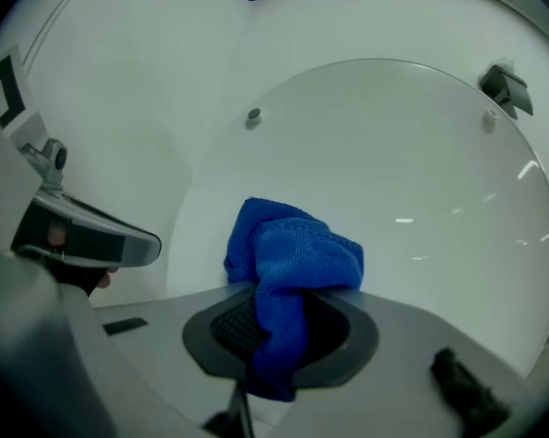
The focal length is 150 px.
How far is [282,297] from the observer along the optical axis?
7.8cm

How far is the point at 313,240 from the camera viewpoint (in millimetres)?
93

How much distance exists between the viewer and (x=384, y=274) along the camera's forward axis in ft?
0.312

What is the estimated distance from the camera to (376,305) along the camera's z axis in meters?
0.057

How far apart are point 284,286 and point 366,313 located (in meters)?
0.043

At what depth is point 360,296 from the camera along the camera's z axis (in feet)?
0.231

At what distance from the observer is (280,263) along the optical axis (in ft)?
0.286

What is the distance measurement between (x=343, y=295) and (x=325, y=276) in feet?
0.048

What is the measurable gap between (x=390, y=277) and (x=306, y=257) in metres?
0.075

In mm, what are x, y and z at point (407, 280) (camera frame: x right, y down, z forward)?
(102, 51, 87)

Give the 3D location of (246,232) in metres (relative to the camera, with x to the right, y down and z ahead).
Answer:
(-0.023, 0.012, 0.124)

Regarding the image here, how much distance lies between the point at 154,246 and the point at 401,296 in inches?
8.10

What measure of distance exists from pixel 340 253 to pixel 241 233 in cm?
7.8

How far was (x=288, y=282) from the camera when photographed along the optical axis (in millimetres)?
78

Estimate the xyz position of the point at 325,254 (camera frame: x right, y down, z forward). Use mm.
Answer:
(31, 22, 86)

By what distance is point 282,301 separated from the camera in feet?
0.255

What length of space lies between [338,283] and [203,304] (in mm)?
74

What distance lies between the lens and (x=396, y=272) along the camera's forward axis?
92mm
